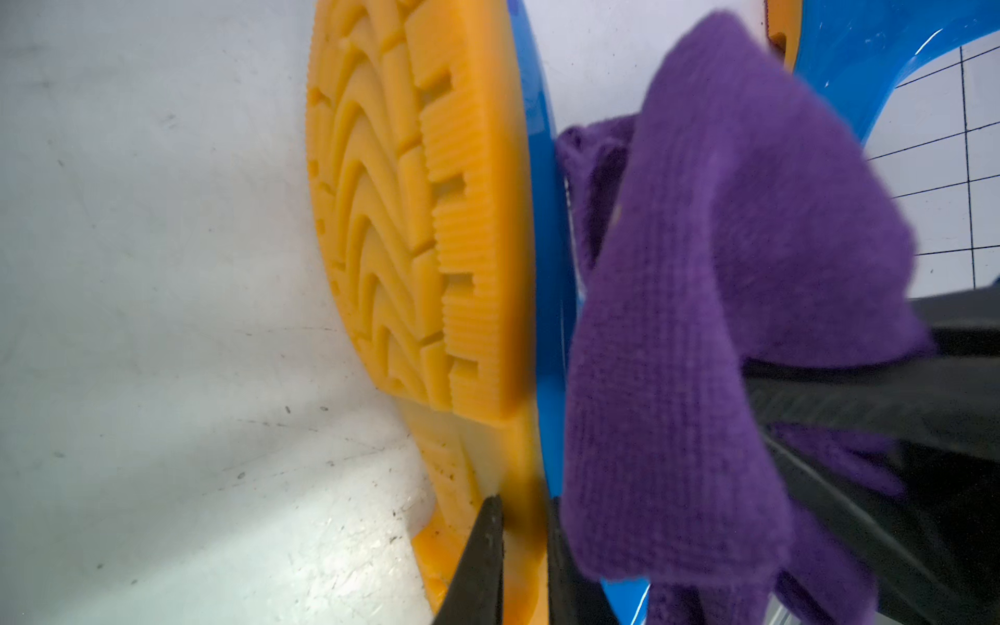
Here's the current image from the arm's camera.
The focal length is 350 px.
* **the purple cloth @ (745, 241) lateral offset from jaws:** 0.038 metres to the right.
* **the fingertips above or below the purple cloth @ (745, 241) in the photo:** Below.
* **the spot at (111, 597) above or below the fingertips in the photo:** Below.
